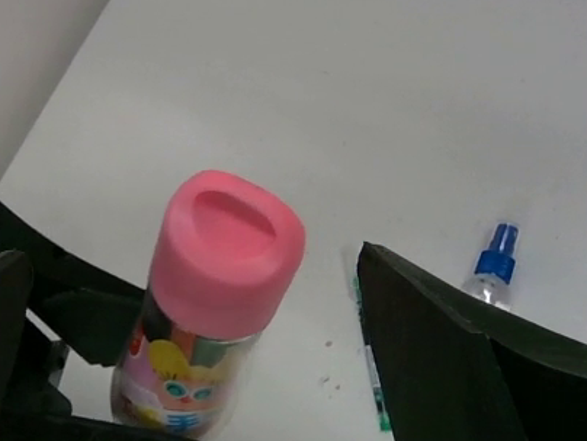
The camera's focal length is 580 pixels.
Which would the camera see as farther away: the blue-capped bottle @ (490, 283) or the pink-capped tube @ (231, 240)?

The blue-capped bottle is deeper.

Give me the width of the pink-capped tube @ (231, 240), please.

Around 39mm, I'd say.

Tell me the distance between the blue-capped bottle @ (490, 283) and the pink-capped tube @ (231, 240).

Estimated: 281mm.

